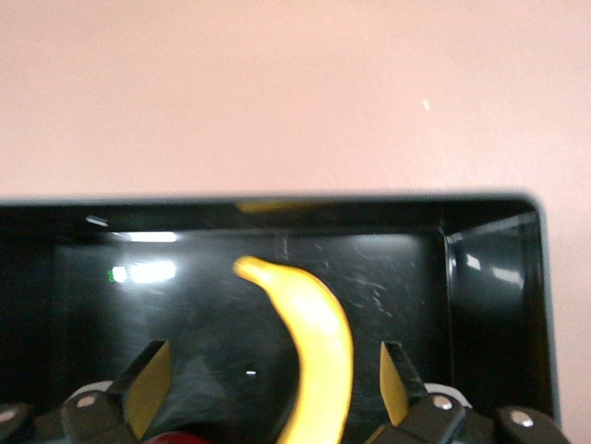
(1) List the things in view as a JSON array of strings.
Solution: ["banana", "black tray", "gripper fingers", "pale pink surface", "partly visible red object"]
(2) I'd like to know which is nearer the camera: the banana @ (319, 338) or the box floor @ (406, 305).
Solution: the banana
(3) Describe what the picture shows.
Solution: A yellow banana lies in a shiny black tray on a pale pink surface, with two gripper fingers at the bottom and a bit of something red at the lower edge.
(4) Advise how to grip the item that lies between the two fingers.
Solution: Gently, to avoid bruising it.
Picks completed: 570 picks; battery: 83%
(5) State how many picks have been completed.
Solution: 570 picks have been completed.
